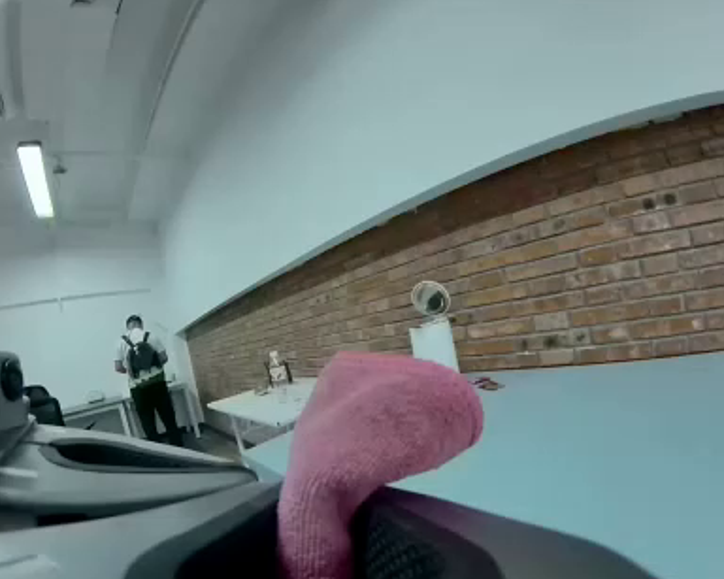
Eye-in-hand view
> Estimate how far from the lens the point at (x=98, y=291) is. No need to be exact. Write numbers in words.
Two hundred ninety-four centimetres.
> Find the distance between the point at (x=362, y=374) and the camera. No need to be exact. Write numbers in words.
Ten centimetres.
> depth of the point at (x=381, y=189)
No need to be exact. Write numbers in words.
One hundred ten centimetres.
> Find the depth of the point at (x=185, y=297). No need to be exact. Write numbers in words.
Two hundred ninety centimetres.
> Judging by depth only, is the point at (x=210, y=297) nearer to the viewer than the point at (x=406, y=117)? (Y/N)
N.
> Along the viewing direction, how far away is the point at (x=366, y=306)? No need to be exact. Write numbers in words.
One hundred thirty-six centimetres.
